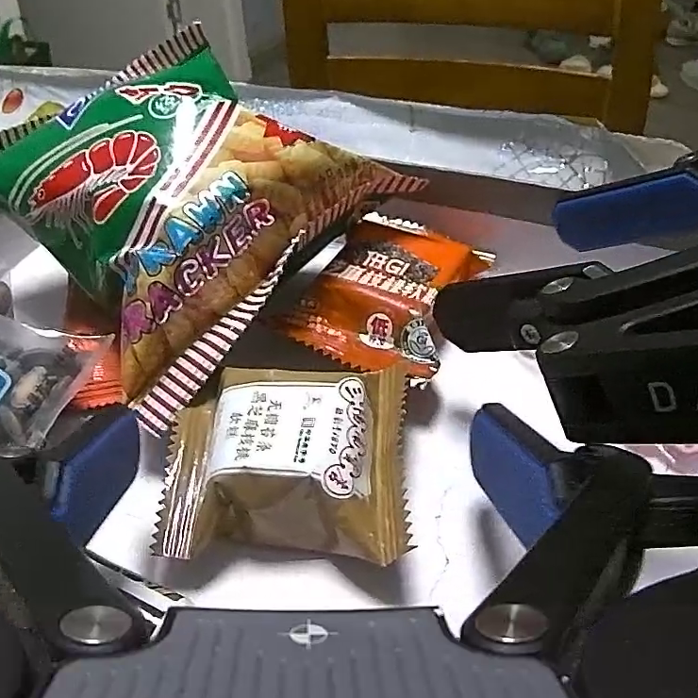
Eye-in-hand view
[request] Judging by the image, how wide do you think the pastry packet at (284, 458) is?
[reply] Approximately 5.9 cm
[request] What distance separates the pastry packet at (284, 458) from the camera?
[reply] Approximately 15.8 cm
